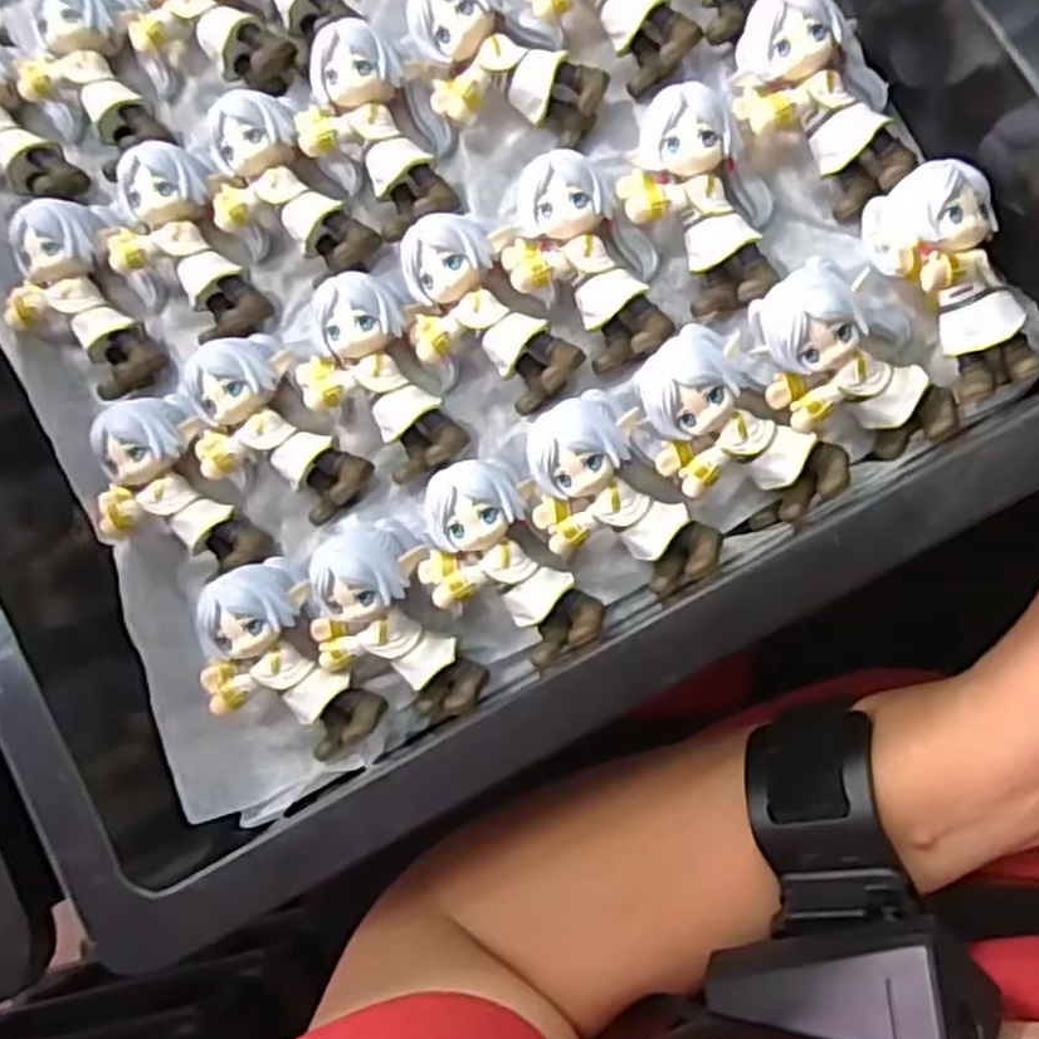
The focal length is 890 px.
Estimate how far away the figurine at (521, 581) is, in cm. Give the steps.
Endpoints: (428, 480), (558, 660)
Real size ≈ 6.4 cm
Size in pixels = √((558 − 428)² + (660 − 480)²) = 222 px
Distance from the camera = focal length × real size ÷ size in pixels = 890 × 6.4 ÷ 222 = 25.7 cm
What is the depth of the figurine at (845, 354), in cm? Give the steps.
Endpoints: (788, 274), (943, 441)
Real size ≈ 6.2 cm
Size in pixels = √((943 − 788)² + (441 − 274)²) = 228 px
Distance from the camera = focal length × real size ÷ size in pixels = 890 × 6.2 ÷ 228 = 24.2 cm
